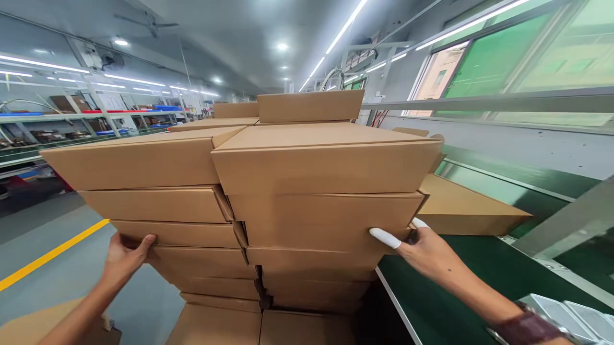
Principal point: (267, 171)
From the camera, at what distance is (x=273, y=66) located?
7.83 meters

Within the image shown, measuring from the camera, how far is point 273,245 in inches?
14.05

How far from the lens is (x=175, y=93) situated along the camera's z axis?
358.6 centimetres

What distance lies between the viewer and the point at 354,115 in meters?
0.48

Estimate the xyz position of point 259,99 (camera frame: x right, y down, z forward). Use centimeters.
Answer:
(-2.2, -27.7, 46.4)

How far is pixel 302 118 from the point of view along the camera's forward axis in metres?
0.49

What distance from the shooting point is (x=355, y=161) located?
0.695 feet

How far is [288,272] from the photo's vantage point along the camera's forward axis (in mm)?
418

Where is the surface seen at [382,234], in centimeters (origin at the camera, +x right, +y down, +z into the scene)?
(19.7, 14.5, 27.3)

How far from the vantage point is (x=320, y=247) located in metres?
0.34

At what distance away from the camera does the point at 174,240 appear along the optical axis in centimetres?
37.0

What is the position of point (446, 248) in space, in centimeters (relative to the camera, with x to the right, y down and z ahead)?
(26.9, 15.6, 24.0)
